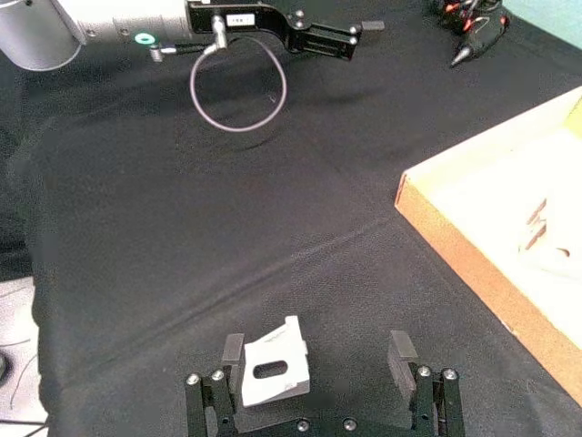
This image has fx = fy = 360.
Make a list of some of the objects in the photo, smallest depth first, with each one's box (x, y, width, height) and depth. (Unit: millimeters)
- white plastic part: [242, 316, 68, 91]; 212 mm
- cardboard box: [396, 87, 186, 319]; 290 mm

